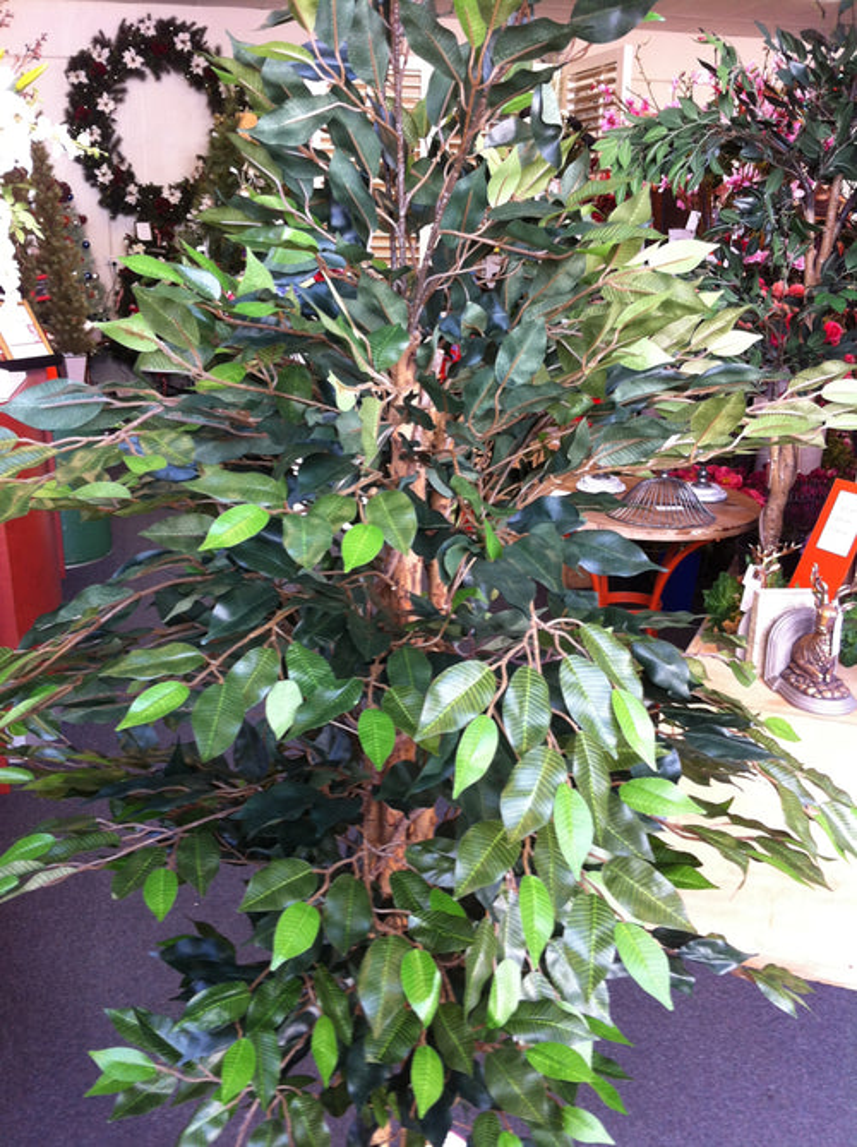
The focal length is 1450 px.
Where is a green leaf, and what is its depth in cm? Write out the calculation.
Position in the image: (573, 827)
Edges: (568, 786), (580, 876)
Size in the image = sqrt((580 - 568)^2 + (876 - 786)^2) = 91 px
True size: about 7.0 cm
Distance = focal length * true size / size in the image = 1450 * 7.0 / 91 = 111.5 cm
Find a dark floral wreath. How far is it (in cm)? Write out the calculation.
Position in the image: (110, 91)
Edges: (124, 213), (144, 16)
Size in the image = sqrt((144 - 124)^2 + (213 - 16)^2) = 198 px
True size: about 64.5 cm
Distance = focal length * true size / size in the image = 1450 * 64.5 / 198 = 472.3 cm
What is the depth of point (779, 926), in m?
1.526
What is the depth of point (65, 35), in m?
4.647
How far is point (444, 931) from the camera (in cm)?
117.5
